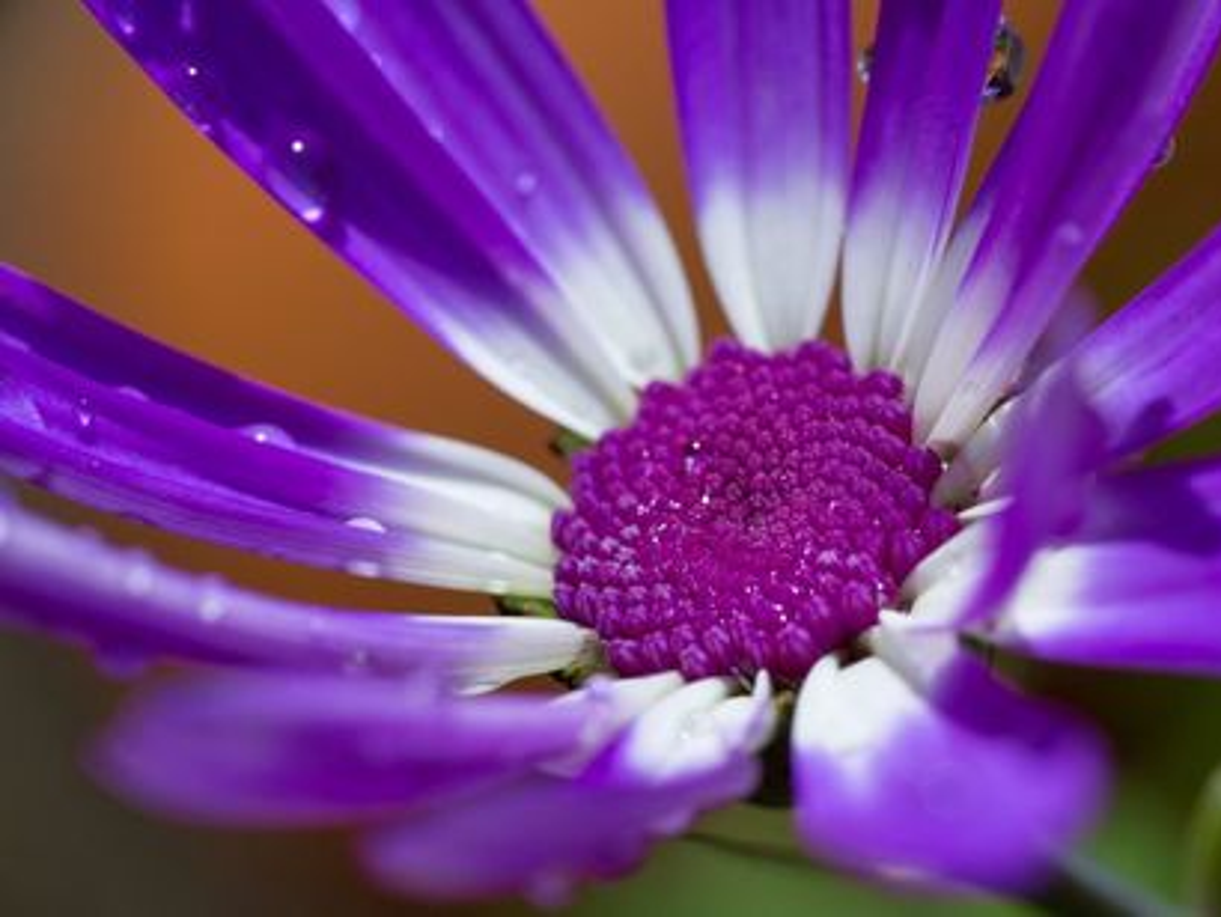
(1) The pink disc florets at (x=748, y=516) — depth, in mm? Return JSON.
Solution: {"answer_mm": 111}
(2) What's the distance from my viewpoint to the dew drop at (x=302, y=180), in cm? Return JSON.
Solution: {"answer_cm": 11.5}
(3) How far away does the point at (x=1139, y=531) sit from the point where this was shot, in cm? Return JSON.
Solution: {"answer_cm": 9.4}
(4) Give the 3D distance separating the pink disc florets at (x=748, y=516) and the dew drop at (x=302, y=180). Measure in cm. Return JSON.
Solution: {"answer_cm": 1.9}
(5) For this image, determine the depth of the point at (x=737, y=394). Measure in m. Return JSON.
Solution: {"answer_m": 0.116}
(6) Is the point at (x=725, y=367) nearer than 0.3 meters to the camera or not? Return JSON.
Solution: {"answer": true}
